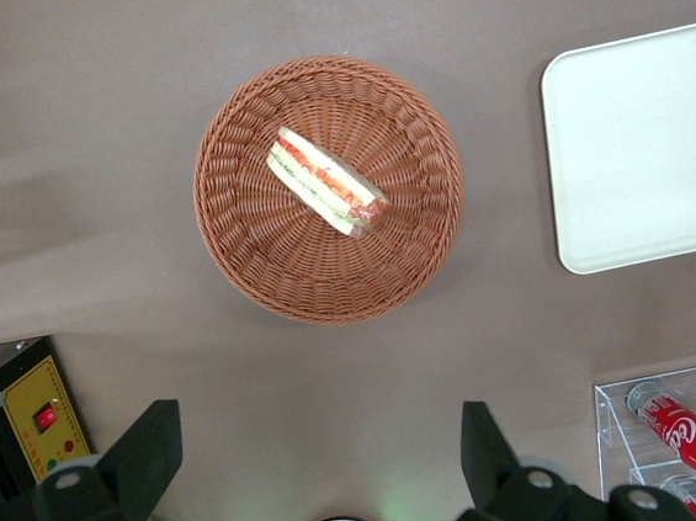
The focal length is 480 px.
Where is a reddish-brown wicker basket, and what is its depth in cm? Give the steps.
Position in the image: (259, 266)
Opposite edges: (194, 190), (462, 190)
Apparent size = 462 - 194 = 268 px
Real size ≈ 29.0 cm
Depth = focal length · real size / apparent size = 480 · 29.0 / 268 = 51.9 cm
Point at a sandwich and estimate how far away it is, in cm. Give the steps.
Position in the image: (327, 182)
Opposite edges: (305, 204), (338, 162)
Apparent size = √((338 - 305)² + (204 - 162)²) = 53 px
Real size ≈ 5.5 cm
Depth = focal length · real size / apparent size = 480 · 5.5 / 53 = 49.8 cm
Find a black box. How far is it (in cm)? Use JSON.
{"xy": [36, 416], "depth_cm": 56.3}
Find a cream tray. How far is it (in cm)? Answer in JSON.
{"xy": [654, 138], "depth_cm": 56.1}
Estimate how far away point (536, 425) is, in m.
0.666
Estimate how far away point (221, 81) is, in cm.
53.7
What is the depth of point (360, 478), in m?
0.684
